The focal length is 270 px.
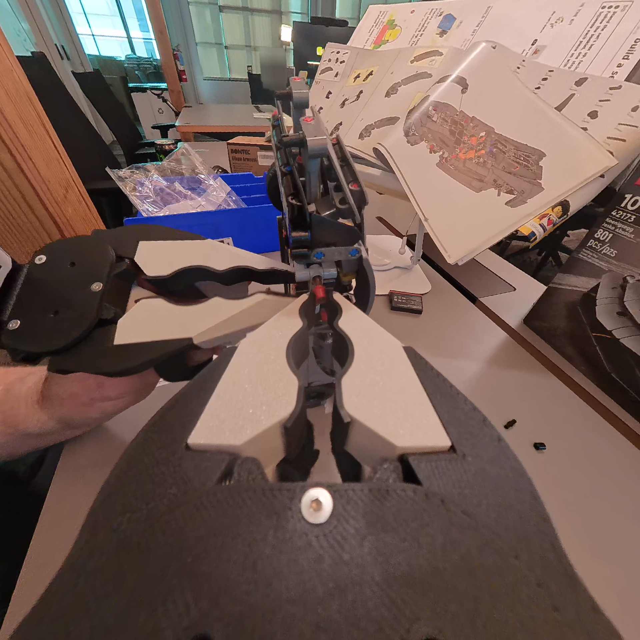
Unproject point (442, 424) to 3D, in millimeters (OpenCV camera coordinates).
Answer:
(31, 27, 68)

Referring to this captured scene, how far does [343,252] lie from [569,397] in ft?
1.287

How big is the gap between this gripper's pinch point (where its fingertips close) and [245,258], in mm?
49

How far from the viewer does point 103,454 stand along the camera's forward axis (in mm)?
270

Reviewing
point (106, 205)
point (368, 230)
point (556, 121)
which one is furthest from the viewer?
point (106, 205)

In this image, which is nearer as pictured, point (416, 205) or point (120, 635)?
point (120, 635)

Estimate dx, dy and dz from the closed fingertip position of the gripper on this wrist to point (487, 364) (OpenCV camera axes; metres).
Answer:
(0.233, 0.076, 0.221)

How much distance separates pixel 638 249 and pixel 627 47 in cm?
23.5

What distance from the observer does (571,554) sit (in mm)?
227

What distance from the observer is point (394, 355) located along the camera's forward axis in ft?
0.296

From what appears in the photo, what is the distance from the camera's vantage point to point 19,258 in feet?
1.940

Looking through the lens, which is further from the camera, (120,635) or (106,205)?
(106,205)

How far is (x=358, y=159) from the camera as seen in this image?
436mm

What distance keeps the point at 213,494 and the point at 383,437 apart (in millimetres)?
39

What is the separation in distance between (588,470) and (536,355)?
0.159 metres

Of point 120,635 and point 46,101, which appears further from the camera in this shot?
point 46,101

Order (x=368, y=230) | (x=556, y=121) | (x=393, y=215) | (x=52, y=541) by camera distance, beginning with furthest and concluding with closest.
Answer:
(x=393, y=215) → (x=368, y=230) → (x=556, y=121) → (x=52, y=541)

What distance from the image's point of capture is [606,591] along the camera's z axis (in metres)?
0.210

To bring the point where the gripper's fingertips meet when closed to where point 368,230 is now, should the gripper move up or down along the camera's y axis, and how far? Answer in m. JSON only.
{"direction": "up", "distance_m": 0.207}

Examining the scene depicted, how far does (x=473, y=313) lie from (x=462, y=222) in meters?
0.174

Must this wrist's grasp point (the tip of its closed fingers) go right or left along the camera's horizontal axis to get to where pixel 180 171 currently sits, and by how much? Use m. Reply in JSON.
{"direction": "left", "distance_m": 0.299}

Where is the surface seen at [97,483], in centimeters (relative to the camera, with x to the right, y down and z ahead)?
(-20.8, 15.3, 25.1)

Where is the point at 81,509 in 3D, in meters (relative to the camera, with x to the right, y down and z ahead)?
(-0.210, 0.167, 0.236)

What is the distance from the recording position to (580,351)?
0.364m

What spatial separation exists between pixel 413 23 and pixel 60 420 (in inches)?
28.06

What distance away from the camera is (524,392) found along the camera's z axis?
342 mm

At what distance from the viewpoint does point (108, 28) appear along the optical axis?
4.803 meters
